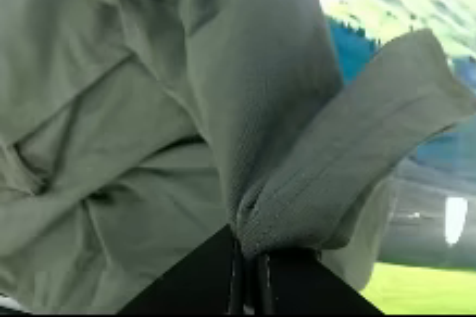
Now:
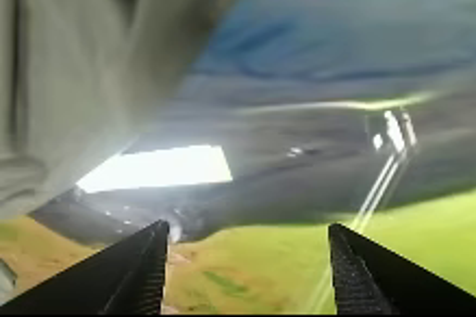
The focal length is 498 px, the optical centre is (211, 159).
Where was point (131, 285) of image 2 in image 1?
on the gripper
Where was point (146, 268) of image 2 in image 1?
on the gripper
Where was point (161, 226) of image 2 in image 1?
on the gripper
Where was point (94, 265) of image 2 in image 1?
on the gripper
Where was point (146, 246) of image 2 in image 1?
on the gripper
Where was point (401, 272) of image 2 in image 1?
on the gripper
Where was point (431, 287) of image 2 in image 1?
on the gripper
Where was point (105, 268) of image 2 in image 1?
on the gripper
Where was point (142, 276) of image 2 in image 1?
on the gripper
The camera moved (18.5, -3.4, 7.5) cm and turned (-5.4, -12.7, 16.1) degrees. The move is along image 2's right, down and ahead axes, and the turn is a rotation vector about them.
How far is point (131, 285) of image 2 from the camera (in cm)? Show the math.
In image 1: it moves with the camera, so can't triangulate
Depth by eye ~ 12.8 cm
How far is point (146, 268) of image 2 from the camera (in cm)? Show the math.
In image 1: it moves with the camera, so can't triangulate
Depth by eye ~ 13.9 cm
